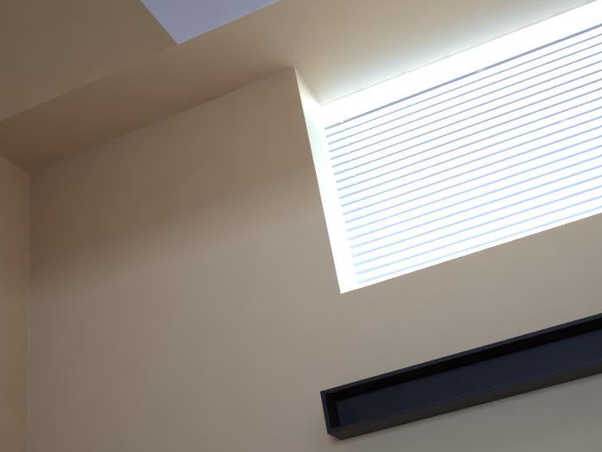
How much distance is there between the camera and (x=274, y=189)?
459cm

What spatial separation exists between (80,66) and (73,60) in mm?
43

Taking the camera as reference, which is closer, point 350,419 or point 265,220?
point 350,419

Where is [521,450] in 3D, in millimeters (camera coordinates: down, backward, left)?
(1039, -3475, -1019)

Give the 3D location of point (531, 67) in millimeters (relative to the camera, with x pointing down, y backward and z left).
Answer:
(-969, -4664, -1415)

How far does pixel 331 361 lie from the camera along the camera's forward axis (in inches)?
158

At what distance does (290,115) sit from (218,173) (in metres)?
0.58

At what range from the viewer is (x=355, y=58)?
4940 mm

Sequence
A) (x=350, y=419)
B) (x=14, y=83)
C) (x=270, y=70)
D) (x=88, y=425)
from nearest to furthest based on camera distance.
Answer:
1. (x=14, y=83)
2. (x=350, y=419)
3. (x=88, y=425)
4. (x=270, y=70)

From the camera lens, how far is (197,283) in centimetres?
453

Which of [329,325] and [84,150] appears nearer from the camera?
[329,325]

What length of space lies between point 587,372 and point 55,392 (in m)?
3.06

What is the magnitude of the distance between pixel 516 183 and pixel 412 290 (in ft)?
3.17

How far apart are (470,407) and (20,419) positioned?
8.80 feet

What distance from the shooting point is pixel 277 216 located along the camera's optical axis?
4505mm

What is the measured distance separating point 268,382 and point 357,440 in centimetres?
60

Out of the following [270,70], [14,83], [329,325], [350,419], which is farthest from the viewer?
[270,70]

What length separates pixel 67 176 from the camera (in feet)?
17.4

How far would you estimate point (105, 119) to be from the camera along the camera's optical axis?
506 centimetres

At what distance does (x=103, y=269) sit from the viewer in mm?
4846

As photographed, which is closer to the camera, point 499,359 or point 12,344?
point 499,359

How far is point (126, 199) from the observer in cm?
501

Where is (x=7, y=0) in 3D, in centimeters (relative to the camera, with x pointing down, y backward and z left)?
(-78, -266, 102)
